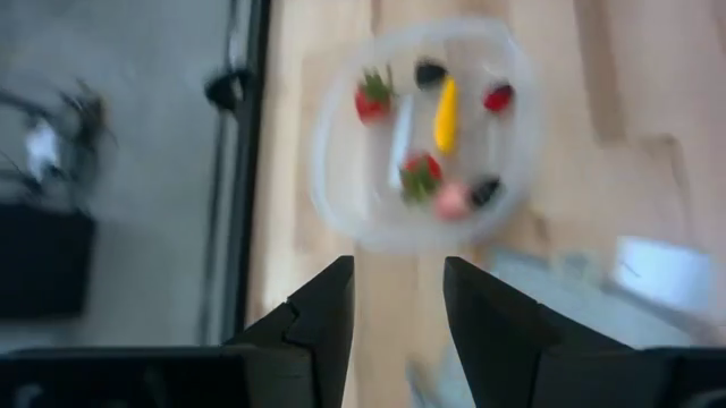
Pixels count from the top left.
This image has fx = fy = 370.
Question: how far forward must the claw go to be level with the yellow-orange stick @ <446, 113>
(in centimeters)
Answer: about 20.1 cm

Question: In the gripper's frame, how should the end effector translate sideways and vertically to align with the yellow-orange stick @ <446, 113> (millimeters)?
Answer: 52 mm right, then 26 mm up

